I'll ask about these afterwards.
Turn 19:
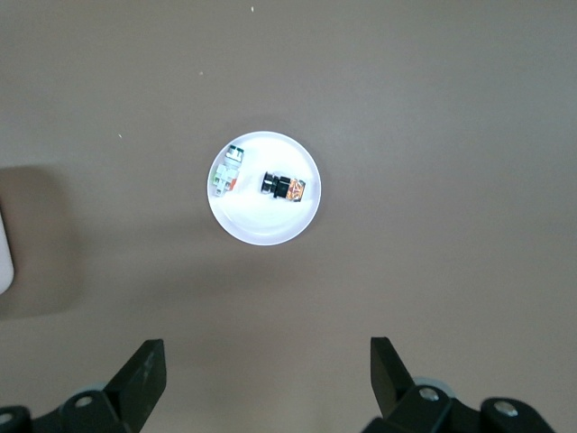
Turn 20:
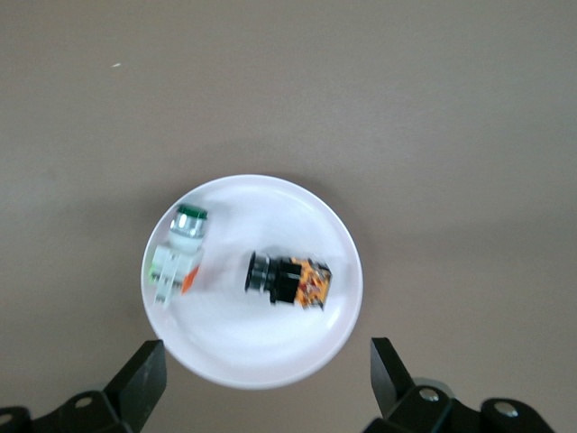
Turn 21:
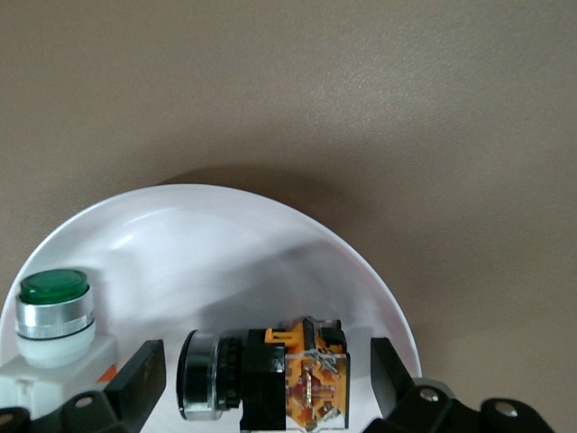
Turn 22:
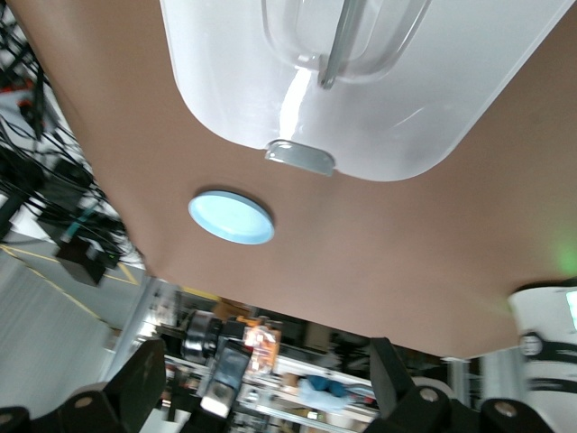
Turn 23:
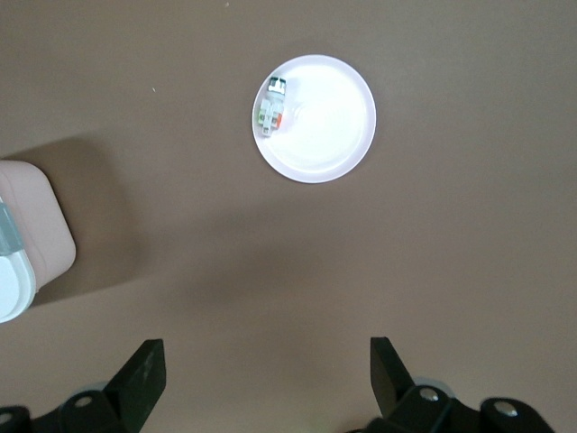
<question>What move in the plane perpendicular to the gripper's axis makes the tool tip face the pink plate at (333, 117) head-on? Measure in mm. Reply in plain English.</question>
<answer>Pointing the fingers straight at the pink plate at (333, 117) calls for a shift of 81 mm to the right and 168 mm up.</answer>
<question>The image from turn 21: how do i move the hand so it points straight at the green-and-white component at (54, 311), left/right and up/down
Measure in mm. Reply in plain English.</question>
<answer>In the wrist camera view, aligning the jaws with the green-and-white component at (54, 311) takes a move of 82 mm to the left and 26 mm up.</answer>
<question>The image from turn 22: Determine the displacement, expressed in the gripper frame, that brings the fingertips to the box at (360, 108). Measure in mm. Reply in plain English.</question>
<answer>Expressed in the hand's own frame, the displacement to the box at (360, 108) is 65 mm to the right, 130 mm up and 118 mm forward.</answer>
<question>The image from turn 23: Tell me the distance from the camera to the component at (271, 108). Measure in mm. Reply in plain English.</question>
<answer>The distance between the lens and the component at (271, 108) is 500 mm.</answer>
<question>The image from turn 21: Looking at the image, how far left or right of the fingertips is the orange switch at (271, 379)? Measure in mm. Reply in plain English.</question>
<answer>To be in line with the orange switch at (271, 379), the fingertips should slide 3 mm to the right.</answer>
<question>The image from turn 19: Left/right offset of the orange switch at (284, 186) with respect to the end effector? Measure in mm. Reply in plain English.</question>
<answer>With respect to the gripper tips, the lateral displacement of the orange switch at (284, 186) is 5 mm to the right.</answer>
